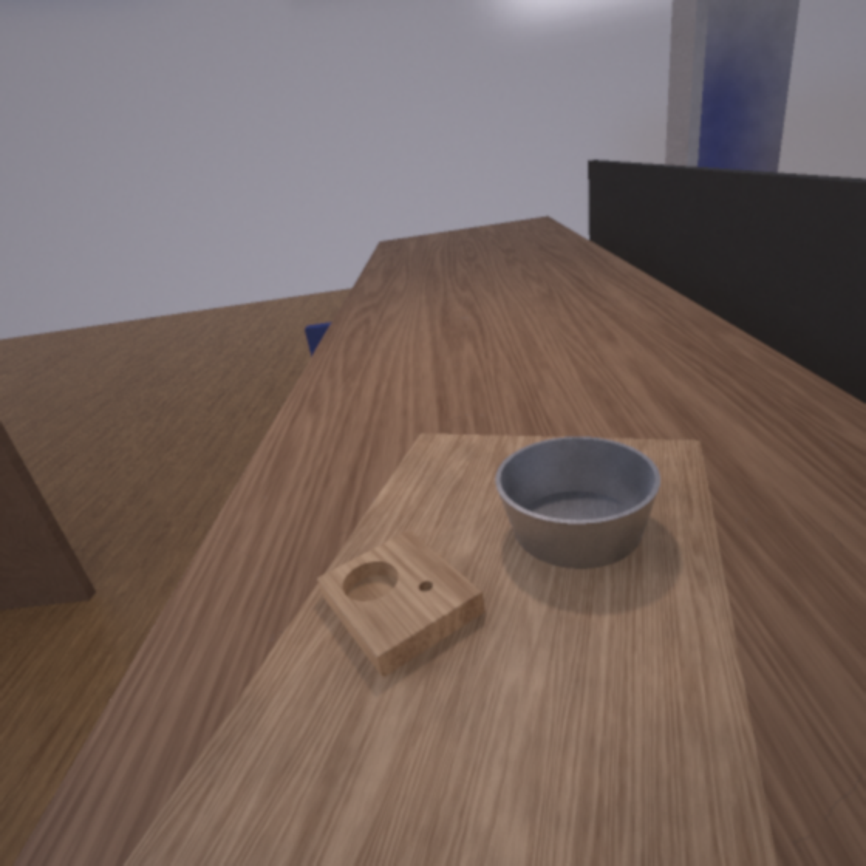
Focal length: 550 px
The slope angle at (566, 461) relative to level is 78 degrees.
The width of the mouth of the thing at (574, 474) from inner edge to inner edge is 0.095 metres.
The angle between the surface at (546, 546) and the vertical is 13 degrees.
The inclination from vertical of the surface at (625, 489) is 13 degrees.
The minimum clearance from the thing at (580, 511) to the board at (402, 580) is 0.047 metres.
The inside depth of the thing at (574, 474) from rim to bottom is 0.039 metres.
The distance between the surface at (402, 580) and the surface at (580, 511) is 0.136 metres.
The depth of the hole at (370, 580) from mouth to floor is 0.011 metres.
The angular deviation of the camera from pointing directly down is 63 degrees.
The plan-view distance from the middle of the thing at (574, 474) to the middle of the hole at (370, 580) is 0.141 metres.
